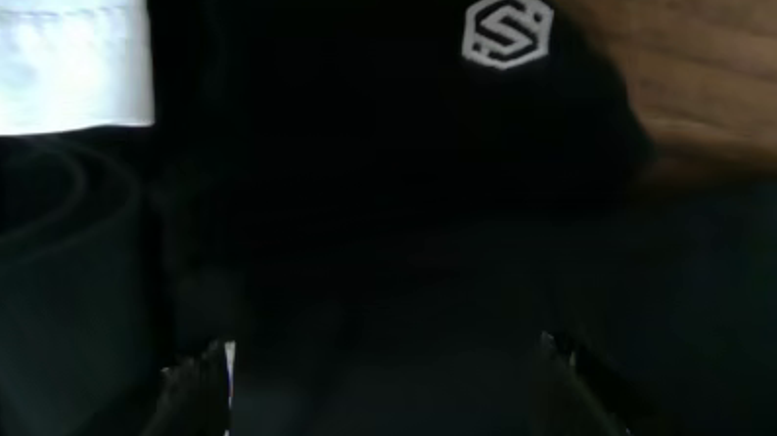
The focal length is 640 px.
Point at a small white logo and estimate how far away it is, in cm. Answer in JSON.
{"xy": [507, 18], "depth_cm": 13.3}
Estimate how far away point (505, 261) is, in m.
0.142
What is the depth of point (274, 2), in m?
0.133
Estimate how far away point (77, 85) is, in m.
0.107
